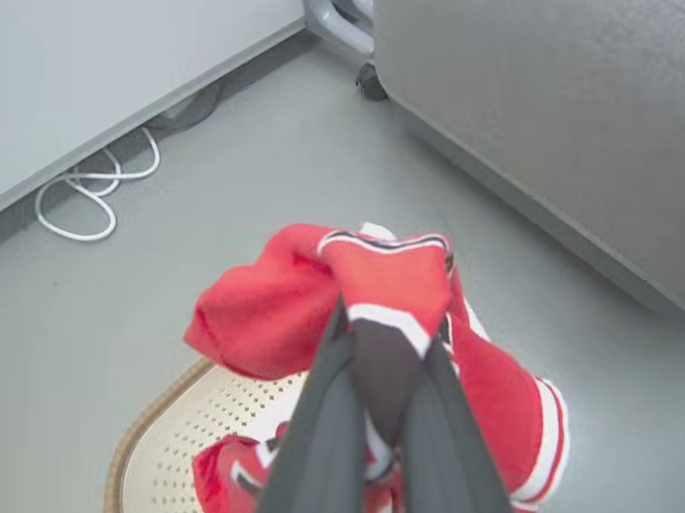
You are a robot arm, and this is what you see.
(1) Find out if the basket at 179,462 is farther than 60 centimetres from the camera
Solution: No.
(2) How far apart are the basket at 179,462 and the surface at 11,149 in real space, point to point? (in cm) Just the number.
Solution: 45.4
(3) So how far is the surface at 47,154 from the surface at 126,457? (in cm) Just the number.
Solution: 45.3
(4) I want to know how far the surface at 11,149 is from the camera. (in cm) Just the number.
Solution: 57.2
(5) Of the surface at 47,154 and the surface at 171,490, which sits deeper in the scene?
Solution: surface at 47,154
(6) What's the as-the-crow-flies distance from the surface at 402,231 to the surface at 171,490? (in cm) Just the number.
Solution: 38.2
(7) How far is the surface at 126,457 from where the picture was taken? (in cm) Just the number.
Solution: 34.2
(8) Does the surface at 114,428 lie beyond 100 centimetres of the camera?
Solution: No.
